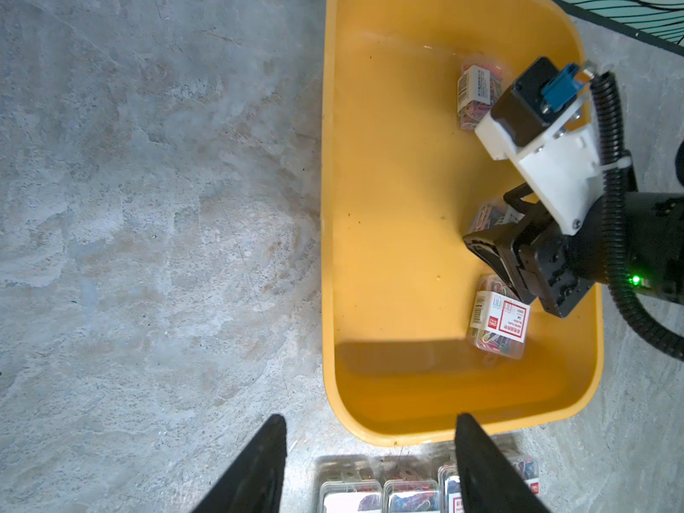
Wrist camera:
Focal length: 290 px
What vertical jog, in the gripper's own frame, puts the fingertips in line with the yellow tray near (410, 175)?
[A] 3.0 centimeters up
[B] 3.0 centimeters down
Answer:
A
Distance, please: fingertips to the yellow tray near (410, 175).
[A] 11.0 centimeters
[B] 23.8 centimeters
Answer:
B
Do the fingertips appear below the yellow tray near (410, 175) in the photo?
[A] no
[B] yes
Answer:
B
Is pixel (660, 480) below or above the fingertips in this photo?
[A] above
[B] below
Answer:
B
